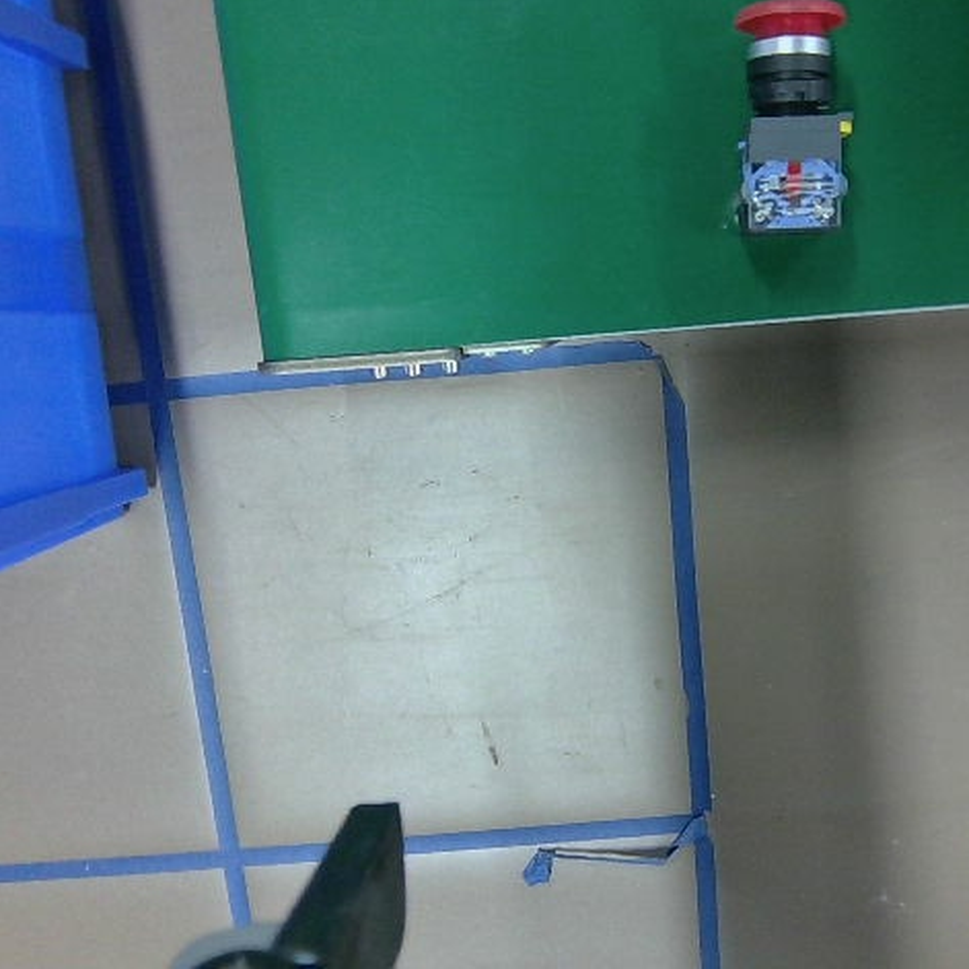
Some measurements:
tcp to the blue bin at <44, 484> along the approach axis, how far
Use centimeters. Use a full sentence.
The gripper's remaining advance to be level with the blue bin at <44, 484> is 23.1 cm.
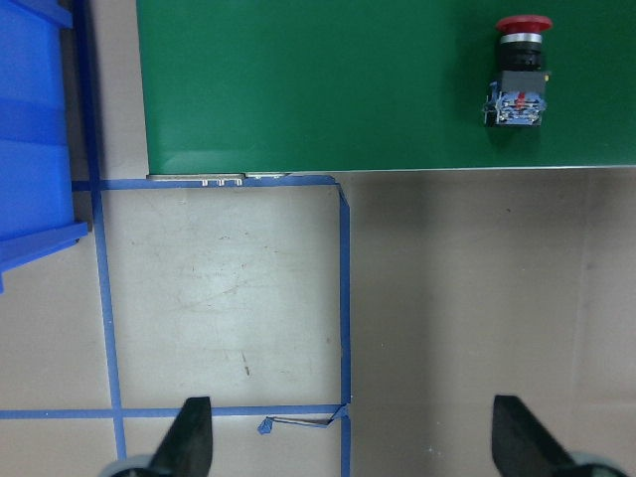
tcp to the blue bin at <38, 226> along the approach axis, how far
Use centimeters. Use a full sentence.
The gripper's remaining advance to be level with the blue bin at <38, 226> is 23.0 cm.
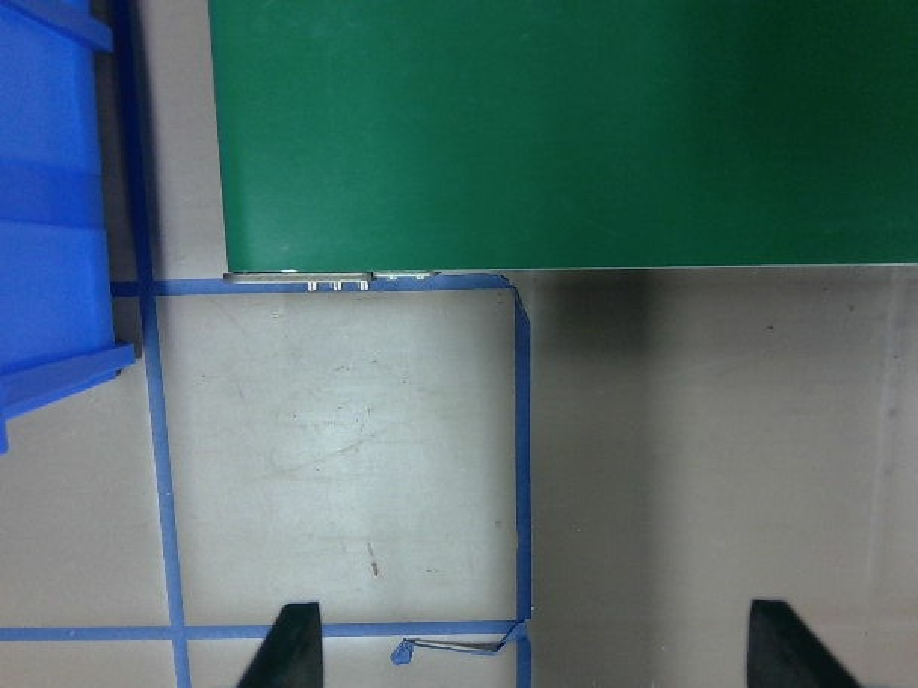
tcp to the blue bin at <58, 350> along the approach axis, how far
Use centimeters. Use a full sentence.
The gripper's remaining advance to be level with the blue bin at <58, 350> is 23.1 cm.
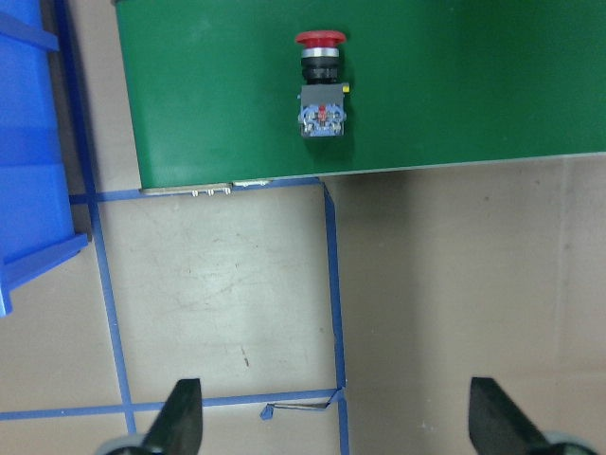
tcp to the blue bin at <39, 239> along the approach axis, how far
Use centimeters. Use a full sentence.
The gripper's remaining advance to be level with the blue bin at <39, 239> is 23.0 cm.
